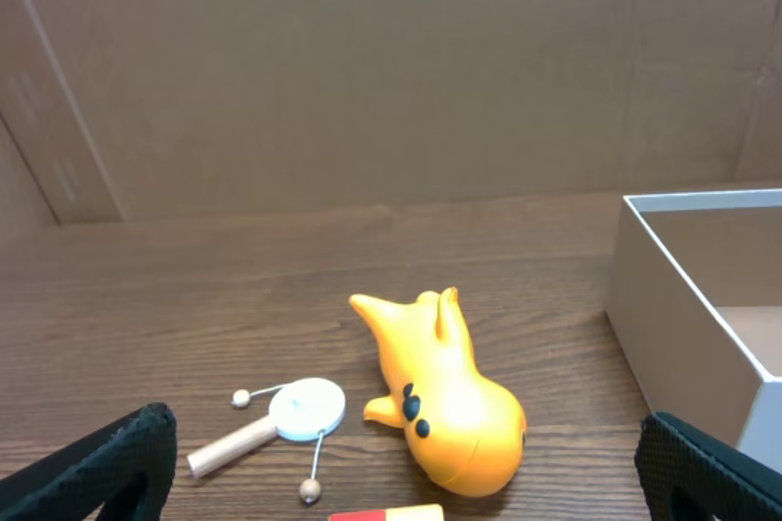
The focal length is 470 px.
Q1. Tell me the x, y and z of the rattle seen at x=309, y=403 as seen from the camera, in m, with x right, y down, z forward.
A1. -0.068, 0.093, 0.313

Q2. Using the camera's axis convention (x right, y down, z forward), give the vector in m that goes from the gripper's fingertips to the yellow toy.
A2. 0.024, 0.041, 0.141

